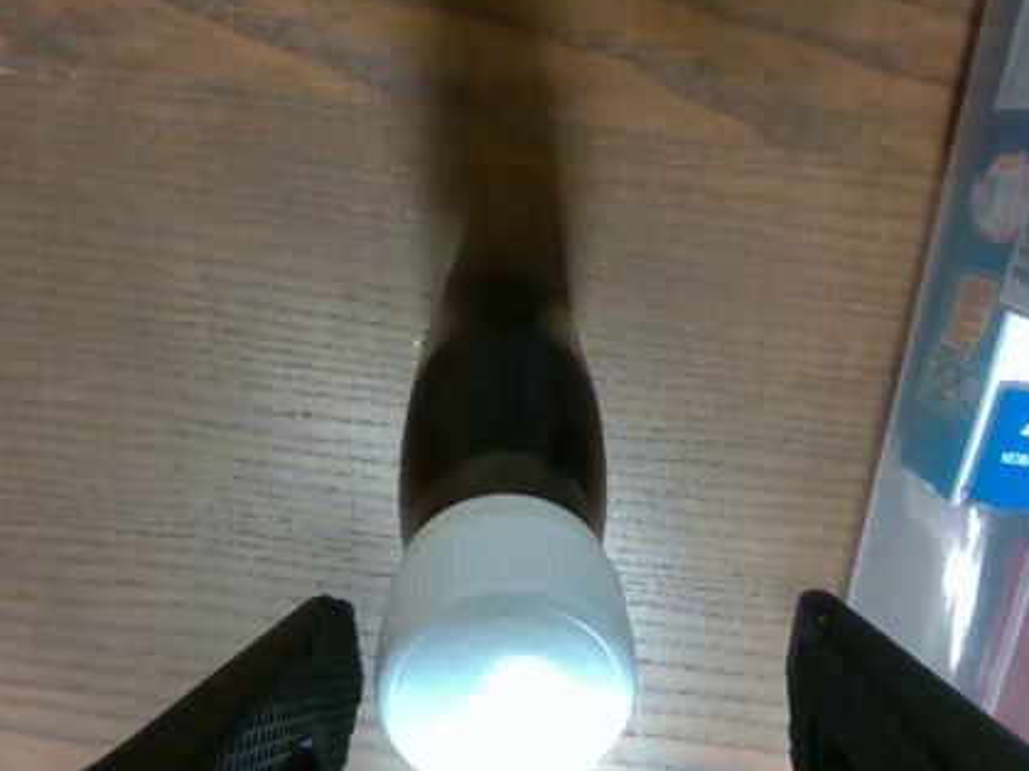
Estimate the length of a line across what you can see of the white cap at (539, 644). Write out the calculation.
True span ≈ 2.8 cm
Edge pixels: (379, 644), (632, 644)
Apparent span = 632 - 379 = 253 px
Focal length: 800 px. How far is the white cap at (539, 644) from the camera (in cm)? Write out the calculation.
Depth = focal length × true span / apparent span = 800 × 2.8 / 253 = 8.9 cm
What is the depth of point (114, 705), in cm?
21.5
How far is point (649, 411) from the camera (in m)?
0.200
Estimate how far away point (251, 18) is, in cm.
16.6
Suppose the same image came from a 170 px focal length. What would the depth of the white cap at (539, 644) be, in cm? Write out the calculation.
Depth = focal length × true span / apparent span = 170 × 2.8 / 253 = 1.9 cm
